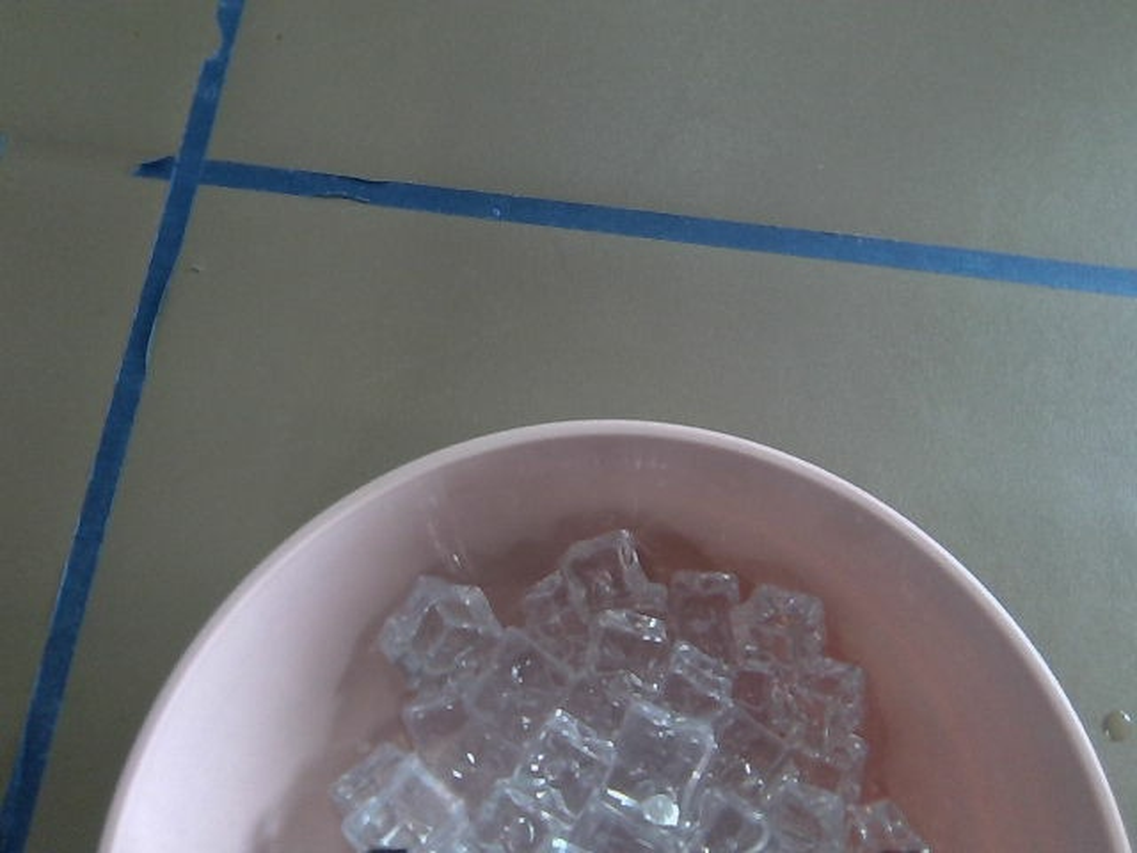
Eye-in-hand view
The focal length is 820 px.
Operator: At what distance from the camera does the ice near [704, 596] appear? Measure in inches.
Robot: about 9.2 inches
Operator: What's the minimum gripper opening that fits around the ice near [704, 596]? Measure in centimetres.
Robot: about 1.7 centimetres
